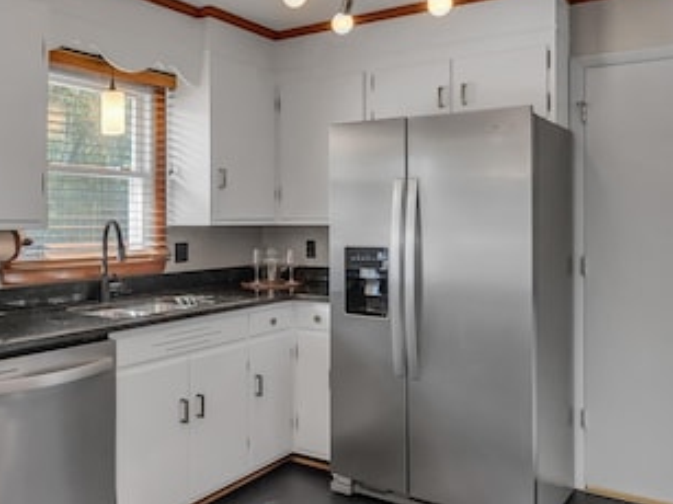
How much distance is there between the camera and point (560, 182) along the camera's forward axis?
11.7ft

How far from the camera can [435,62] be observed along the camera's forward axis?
3.88 m

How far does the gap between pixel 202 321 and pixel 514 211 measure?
4.70 ft

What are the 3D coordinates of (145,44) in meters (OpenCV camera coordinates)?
(-0.96, -1.04, 3.47)

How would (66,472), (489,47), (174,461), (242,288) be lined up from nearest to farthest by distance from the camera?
(66,472) < (174,461) < (489,47) < (242,288)

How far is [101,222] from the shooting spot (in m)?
3.62

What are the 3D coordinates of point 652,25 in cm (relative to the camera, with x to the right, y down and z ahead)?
(145, -108, 367)

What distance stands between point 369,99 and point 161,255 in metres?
1.45

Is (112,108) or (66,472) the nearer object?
(66,472)

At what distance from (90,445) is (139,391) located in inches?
13.5

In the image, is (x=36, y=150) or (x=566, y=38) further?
(x=566, y=38)

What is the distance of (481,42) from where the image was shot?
3.75 metres

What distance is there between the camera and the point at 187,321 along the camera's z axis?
321cm

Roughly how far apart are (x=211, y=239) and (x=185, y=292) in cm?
41

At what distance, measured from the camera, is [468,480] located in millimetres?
3328

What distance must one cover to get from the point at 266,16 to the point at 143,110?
89 centimetres

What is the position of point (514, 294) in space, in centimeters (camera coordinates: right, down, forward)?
(71, 17, 320)

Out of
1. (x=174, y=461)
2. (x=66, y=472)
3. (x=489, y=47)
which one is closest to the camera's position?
(x=66, y=472)

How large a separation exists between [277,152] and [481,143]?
1515 mm

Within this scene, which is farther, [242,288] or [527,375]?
[242,288]

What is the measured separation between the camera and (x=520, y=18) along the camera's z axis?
365cm

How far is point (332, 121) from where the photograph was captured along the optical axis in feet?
13.8

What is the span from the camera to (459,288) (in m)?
3.30
